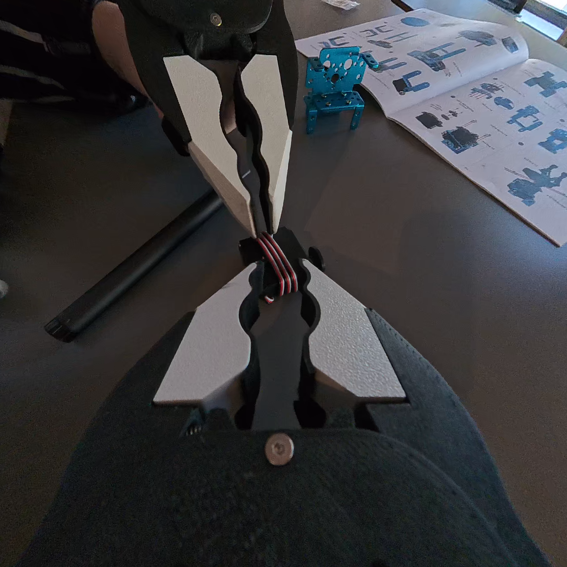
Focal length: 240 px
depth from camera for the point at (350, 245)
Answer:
194 mm
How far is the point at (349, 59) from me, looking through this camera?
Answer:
222 mm
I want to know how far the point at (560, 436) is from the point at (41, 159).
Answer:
449 mm
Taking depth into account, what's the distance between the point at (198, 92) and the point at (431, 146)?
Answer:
238 mm
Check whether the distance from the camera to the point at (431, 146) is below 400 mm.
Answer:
Yep
